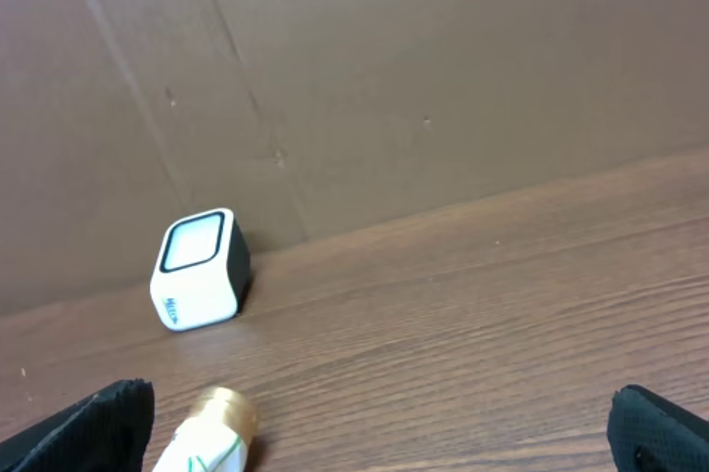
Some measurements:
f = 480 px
Find how much the tube is above or below the end effector axis, per the wrist camera.
A: down 0.177 m
B: up 0.177 m
A
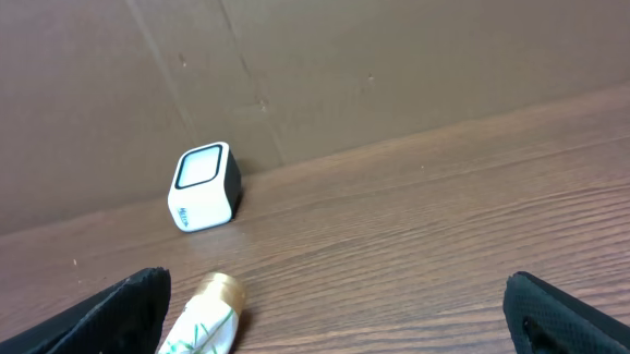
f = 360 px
Find how much the tube is above or below the end effector axis, per the wrist camera.
A: down 0.177 m
B: up 0.177 m
A
